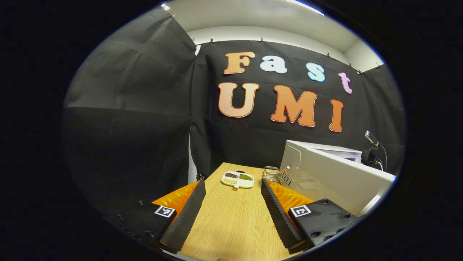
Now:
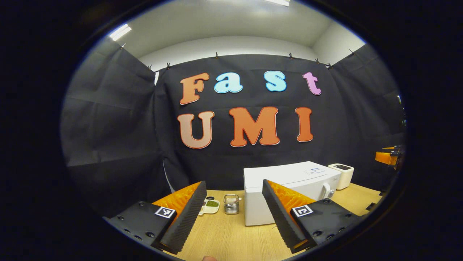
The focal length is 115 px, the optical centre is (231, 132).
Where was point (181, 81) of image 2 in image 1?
[226, 54]
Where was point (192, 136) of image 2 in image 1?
[231, 104]
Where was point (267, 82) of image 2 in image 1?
[309, 71]
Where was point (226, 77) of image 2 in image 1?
[272, 59]
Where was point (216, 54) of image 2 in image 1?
[261, 39]
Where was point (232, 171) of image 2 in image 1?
[266, 146]
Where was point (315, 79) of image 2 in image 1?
[348, 79]
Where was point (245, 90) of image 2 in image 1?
[289, 73]
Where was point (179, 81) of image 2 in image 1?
[224, 54]
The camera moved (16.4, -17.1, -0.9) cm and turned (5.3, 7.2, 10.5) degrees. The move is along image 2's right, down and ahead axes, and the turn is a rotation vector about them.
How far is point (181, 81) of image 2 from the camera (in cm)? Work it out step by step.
Match in image 1: (226, 54)
Lens distortion: too large to triangulate
Depth by eye ≈ 88.9 cm
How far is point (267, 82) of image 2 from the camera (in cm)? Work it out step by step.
Match in image 1: (309, 71)
Lens distortion: too large to triangulate
Depth by eye ≈ 81.5 cm
